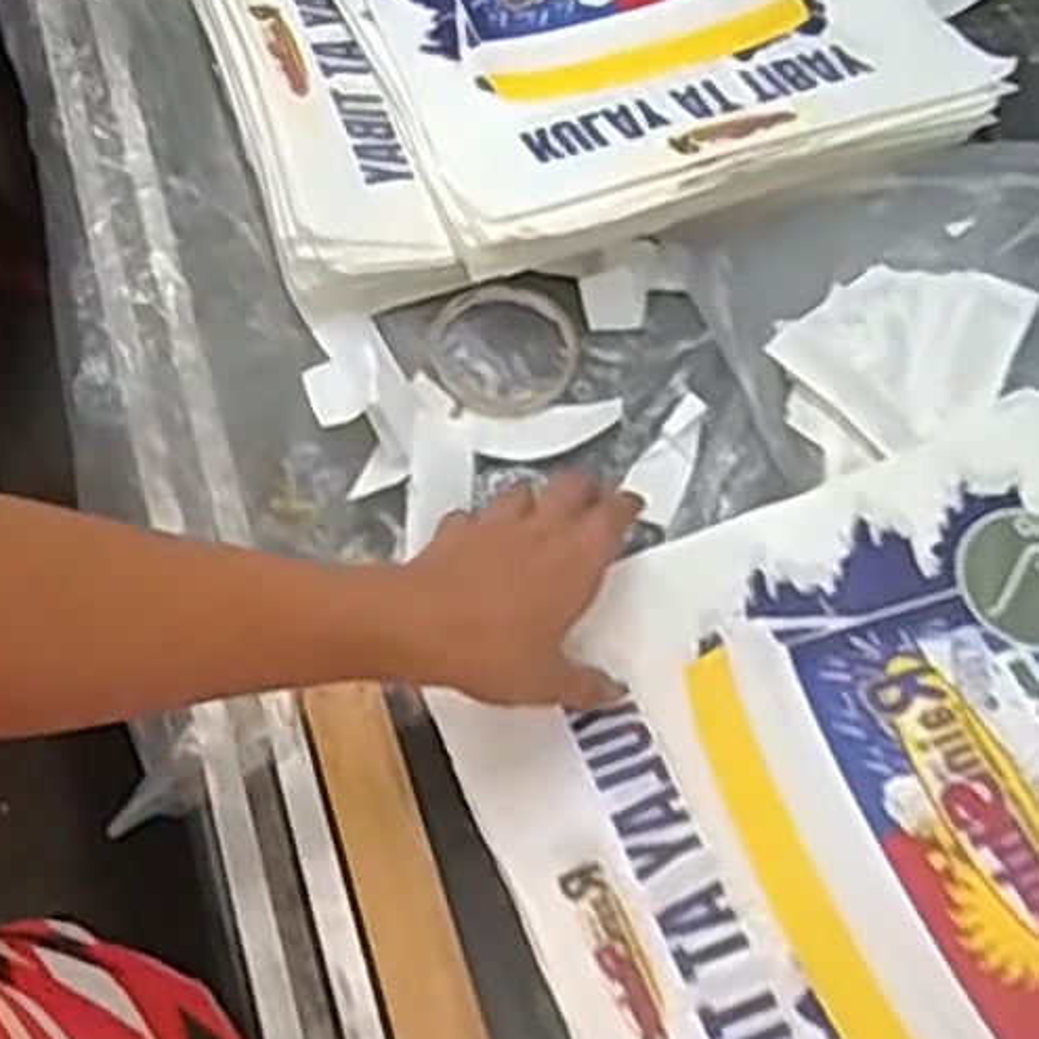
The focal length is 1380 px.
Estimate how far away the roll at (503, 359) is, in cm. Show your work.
Edges: (426, 351), (581, 351)
Actual size ≈ 9.0 cm
Size in pixels = 581 − 426 = 155 px
Depth = focal length × actual size / size in pixels = 1380 × 9.0 / 155 = 80.1 cm
